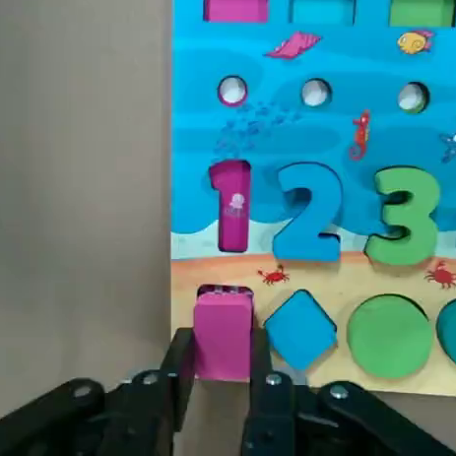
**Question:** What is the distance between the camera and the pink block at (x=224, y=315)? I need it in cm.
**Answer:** 14.8 cm

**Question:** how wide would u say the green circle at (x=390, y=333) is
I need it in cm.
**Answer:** 3.5 cm

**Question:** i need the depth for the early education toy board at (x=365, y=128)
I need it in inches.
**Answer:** 5.9 in

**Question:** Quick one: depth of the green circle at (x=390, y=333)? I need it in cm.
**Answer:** 16.0 cm

